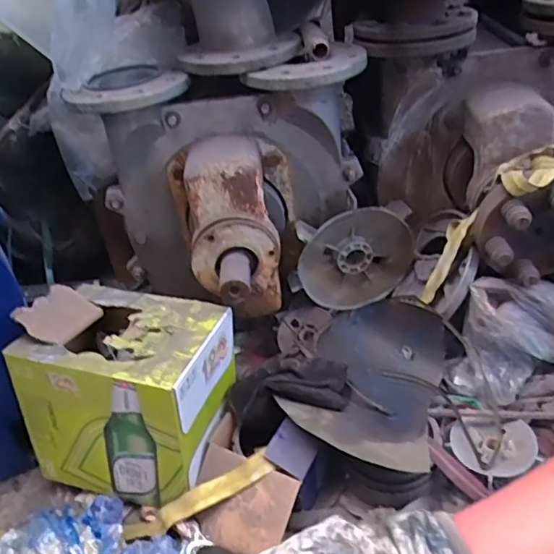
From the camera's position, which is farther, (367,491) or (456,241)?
(456,241)

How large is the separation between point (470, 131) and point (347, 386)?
491 millimetres

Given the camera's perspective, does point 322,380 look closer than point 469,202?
Yes

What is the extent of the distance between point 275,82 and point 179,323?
1.345 ft

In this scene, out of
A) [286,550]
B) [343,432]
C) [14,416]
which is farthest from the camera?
[14,416]

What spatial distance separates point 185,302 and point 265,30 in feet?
1.574

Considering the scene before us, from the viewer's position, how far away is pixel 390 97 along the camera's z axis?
996 mm

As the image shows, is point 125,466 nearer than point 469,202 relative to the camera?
Yes

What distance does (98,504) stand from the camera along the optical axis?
832 millimetres

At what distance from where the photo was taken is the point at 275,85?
2.862 ft

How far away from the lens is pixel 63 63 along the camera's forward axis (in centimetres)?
89.8

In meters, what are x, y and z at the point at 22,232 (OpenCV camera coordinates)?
(-0.611, -0.107, 1.311)

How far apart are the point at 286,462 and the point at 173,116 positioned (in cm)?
60.9

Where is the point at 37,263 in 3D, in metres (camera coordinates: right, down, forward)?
(-0.590, -0.033, 1.346)

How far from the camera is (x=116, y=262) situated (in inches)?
53.39

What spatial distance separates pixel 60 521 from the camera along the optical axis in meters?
0.836

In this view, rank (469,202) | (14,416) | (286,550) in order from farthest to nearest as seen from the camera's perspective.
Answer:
(469,202), (14,416), (286,550)

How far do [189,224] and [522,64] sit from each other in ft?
2.217

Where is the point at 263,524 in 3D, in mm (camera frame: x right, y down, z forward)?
(-19, 360, 795)

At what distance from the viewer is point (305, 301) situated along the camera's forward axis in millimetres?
1082

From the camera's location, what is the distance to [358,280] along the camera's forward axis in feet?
3.613

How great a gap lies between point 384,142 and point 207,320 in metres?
0.497

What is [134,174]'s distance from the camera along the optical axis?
3.316ft
